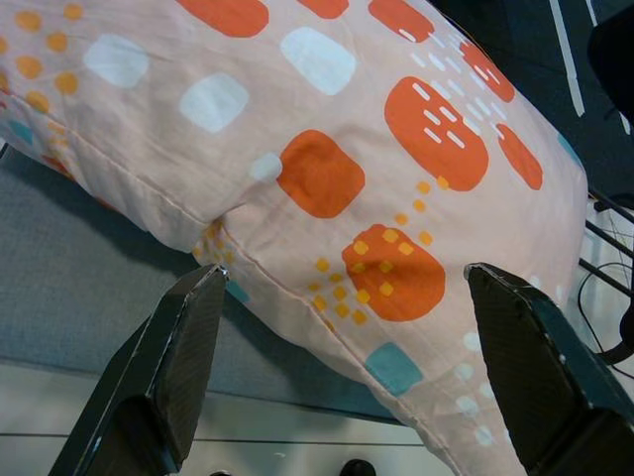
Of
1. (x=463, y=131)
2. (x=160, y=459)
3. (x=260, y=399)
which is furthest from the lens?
(x=260, y=399)

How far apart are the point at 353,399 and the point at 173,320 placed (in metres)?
0.357

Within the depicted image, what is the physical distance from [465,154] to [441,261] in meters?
0.091

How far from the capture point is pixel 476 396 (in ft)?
0.955

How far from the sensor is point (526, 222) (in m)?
0.321

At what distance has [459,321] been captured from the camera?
0.946 feet

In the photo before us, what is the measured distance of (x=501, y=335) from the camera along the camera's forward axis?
9.3 centimetres

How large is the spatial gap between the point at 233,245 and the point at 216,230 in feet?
0.053

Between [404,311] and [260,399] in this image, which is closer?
[404,311]

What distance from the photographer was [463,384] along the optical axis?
29.0 centimetres

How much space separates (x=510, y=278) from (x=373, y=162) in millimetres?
208

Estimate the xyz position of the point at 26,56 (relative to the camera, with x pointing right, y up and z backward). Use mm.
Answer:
(-206, 126, -272)

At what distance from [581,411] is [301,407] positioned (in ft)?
1.173

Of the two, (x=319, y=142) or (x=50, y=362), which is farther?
(x=50, y=362)

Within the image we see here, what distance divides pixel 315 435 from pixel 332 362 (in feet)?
1.768

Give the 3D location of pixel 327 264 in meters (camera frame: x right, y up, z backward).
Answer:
(0.001, -0.018, -0.284)

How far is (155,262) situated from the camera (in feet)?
1.172

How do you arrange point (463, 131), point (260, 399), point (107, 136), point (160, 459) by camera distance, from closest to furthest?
point (160, 459) < point (107, 136) < point (463, 131) < point (260, 399)

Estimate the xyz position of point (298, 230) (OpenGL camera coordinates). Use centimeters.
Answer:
(-1.9, 0.6, -28.6)

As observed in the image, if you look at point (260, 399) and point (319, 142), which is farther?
point (260, 399)

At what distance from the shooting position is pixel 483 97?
0.350 m

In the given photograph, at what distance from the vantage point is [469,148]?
319mm

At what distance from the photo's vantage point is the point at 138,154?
276 millimetres
